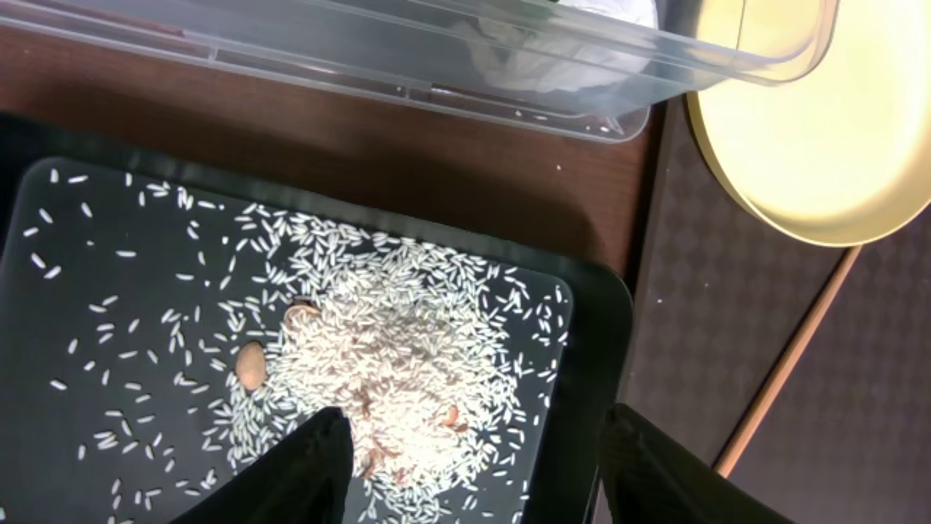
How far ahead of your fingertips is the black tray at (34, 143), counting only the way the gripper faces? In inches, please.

Approximately 4.3 inches

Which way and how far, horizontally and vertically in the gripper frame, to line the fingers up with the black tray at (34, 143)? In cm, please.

Left by 16.5 centimeters, up by 3.5 centimeters

